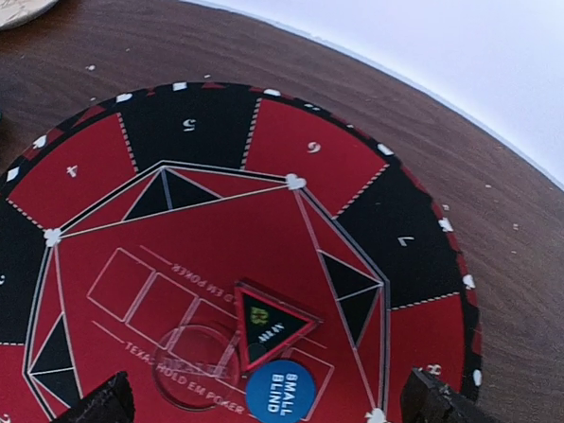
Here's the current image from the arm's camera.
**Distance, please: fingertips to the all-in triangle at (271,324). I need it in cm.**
12.8 centimeters

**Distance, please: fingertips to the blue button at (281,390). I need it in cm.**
12.7 centimeters

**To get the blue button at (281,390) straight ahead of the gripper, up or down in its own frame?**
down

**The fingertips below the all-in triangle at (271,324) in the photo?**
yes

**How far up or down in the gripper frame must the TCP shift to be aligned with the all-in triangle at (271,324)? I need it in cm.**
6.5 centimeters down

